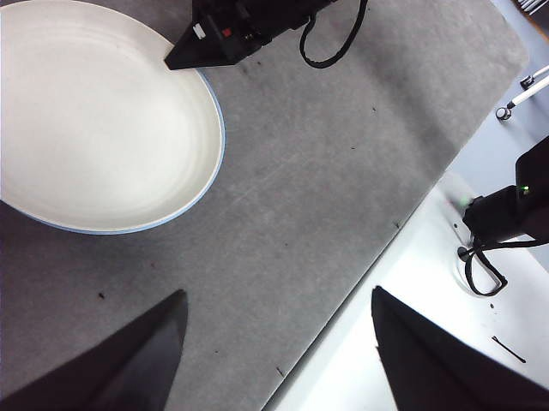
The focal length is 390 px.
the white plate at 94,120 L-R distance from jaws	15 centimeters left.
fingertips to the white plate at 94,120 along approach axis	21 centimeters.
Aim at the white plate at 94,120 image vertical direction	Up.
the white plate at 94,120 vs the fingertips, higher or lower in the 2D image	Higher.
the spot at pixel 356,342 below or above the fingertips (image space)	Below.
